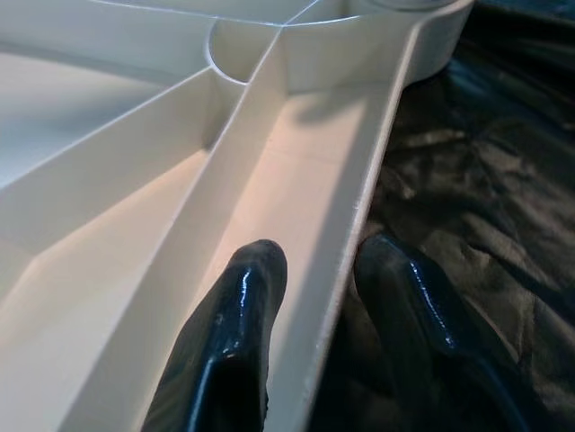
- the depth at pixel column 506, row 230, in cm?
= 13.3
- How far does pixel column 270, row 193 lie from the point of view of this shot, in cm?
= 16.0
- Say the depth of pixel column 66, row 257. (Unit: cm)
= 16.2
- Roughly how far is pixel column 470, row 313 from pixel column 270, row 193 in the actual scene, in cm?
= 10.7
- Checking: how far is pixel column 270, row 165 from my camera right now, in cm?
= 16.8
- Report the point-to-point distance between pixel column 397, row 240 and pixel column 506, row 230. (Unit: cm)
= 7.3
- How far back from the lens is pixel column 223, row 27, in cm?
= 18.1
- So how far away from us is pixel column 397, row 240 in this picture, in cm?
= 8.4
